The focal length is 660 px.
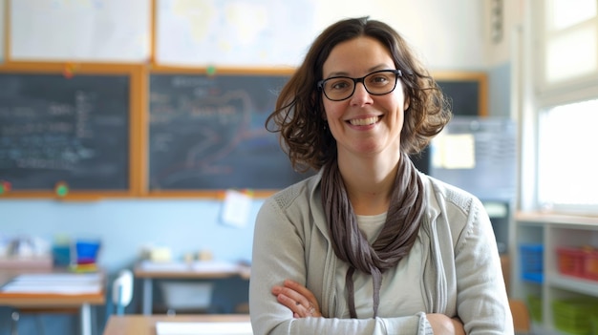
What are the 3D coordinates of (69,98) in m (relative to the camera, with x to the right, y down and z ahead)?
(-1.48, -0.44, 4.26)

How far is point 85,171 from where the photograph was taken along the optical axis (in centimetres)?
426

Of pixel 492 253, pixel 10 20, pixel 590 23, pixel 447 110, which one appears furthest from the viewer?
pixel 10 20

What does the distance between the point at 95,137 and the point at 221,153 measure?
82cm

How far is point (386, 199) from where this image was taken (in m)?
1.52

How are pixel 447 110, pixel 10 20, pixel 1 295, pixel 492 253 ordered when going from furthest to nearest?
1. pixel 10 20
2. pixel 1 295
3. pixel 447 110
4. pixel 492 253

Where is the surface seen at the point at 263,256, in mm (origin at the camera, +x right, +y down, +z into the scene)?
(-80, 199, 1477)

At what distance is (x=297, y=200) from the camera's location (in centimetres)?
153

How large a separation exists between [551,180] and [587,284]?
0.92m

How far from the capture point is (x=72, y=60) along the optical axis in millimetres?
4254

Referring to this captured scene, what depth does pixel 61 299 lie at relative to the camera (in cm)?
296

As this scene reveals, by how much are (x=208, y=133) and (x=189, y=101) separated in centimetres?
24

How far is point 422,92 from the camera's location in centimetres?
155

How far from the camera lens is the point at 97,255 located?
4.13 m

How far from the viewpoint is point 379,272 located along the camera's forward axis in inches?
55.4

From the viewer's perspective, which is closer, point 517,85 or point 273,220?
point 273,220

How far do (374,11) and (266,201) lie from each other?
3.26 m

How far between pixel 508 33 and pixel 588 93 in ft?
2.91

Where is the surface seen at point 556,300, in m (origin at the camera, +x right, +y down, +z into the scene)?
(1.43, 0.74, 3.65)

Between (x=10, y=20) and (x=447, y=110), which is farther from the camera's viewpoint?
(x=10, y=20)

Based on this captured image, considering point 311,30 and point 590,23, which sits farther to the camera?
point 311,30

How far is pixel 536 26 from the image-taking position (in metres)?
4.10

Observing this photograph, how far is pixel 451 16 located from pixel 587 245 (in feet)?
6.18
